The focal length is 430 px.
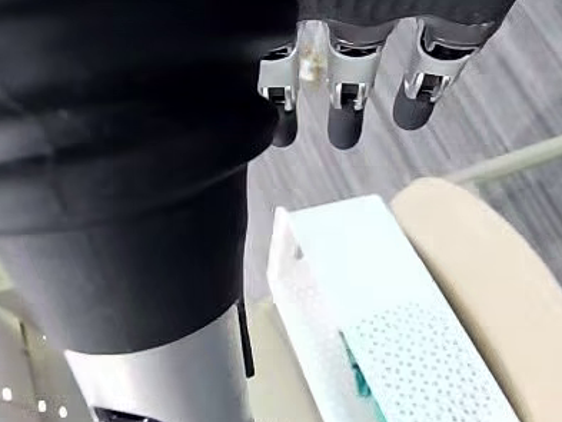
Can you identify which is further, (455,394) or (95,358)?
(455,394)

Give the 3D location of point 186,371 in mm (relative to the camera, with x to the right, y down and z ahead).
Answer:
(-15, 25, 66)

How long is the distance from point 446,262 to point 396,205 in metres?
0.096

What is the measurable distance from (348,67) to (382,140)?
1103 millimetres

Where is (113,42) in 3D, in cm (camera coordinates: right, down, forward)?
(-1.8, -1.8, 4.7)

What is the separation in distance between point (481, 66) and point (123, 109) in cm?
95.9

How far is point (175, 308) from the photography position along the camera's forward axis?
6.3 centimetres

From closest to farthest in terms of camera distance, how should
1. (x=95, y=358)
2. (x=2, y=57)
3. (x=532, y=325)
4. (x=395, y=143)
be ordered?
(x=2, y=57) → (x=95, y=358) → (x=532, y=325) → (x=395, y=143)

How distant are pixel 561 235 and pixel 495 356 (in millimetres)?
456

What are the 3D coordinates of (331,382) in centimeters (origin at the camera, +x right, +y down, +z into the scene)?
(7.9, 27.0, 66.5)

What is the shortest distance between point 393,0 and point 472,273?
17.21 inches

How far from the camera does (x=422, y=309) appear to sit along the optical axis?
49.5cm

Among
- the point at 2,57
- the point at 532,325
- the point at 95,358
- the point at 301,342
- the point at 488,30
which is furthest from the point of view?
the point at 301,342

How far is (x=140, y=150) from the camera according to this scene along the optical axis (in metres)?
0.051

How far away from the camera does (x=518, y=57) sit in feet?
2.606

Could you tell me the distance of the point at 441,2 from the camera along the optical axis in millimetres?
87

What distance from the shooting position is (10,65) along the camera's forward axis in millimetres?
44

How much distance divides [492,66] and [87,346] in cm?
94.5

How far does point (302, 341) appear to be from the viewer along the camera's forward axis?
70.2cm

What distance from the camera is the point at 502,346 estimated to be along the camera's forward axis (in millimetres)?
449

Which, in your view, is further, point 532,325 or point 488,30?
point 532,325

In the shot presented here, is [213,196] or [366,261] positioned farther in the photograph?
[366,261]

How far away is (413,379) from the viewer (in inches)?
17.72
